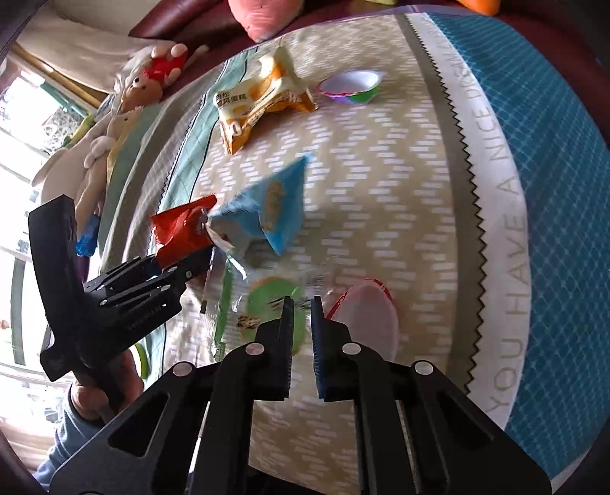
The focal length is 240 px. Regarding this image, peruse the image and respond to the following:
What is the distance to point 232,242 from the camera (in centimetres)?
16.1

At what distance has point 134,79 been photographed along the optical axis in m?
0.53

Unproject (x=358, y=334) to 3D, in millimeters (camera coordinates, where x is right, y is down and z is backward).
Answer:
(36, 57, -138)

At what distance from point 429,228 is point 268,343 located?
129 millimetres

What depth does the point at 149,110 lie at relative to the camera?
0.48 metres

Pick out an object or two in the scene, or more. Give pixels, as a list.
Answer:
- clear plastic wrapper (260,303)

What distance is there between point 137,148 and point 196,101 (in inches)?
7.86

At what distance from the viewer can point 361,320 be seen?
14.0cm

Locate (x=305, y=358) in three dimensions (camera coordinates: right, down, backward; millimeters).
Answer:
(3, 82, -155)

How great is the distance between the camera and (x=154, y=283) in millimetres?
137

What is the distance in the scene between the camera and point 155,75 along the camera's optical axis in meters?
0.57

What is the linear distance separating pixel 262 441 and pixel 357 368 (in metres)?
0.16

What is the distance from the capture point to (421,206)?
153mm

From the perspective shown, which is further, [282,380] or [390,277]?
[390,277]

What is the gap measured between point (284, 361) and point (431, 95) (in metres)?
0.25

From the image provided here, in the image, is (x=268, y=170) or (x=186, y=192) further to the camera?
(x=186, y=192)

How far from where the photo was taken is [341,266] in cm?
16.7

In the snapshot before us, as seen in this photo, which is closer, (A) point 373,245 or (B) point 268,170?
(A) point 373,245
